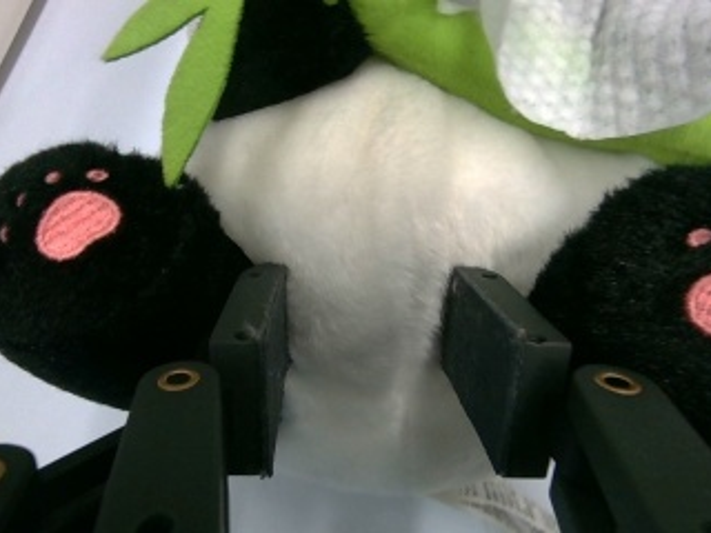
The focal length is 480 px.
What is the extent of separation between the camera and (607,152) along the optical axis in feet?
0.345

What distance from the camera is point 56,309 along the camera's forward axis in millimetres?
95

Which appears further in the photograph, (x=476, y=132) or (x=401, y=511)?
(x=401, y=511)

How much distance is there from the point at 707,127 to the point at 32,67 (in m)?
0.290

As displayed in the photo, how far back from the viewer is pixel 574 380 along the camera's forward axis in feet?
0.229

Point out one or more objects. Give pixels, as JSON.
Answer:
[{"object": "loose green leaf", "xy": [187, 76]}]

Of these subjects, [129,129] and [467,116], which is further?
[129,129]

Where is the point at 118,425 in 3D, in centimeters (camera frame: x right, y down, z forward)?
(-9.6, 6.4, 18.9)

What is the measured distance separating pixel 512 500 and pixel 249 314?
0.136 meters

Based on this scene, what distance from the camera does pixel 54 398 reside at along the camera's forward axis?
0.193 metres

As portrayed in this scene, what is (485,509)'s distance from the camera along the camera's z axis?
0.170 metres

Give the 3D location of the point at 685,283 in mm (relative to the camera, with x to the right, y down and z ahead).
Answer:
(54, 3, 82)

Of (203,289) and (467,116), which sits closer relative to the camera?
(203,289)

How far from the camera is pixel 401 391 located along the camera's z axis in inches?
4.09

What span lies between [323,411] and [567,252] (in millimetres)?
61

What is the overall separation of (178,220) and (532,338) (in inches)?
2.57

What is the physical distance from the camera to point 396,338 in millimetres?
102

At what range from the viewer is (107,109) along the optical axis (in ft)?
0.758
